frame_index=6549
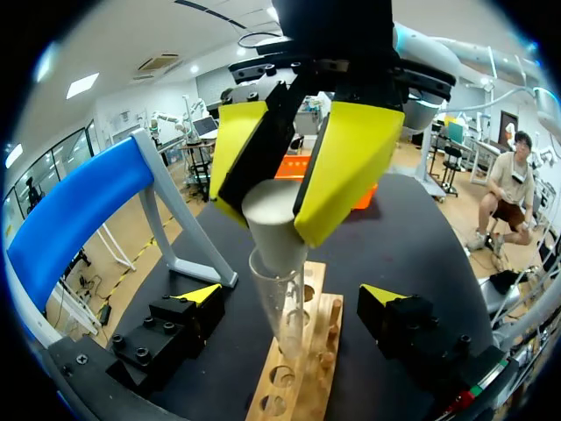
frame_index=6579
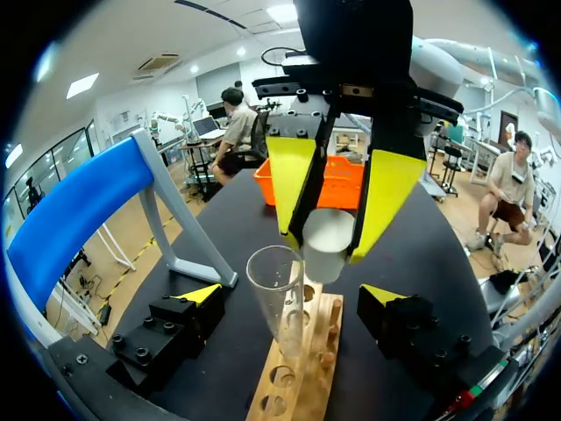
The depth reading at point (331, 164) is 51.1 cm.
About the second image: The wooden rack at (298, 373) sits 16.2 cm from the camera.
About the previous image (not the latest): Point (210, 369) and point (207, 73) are 660.9 cm apart.
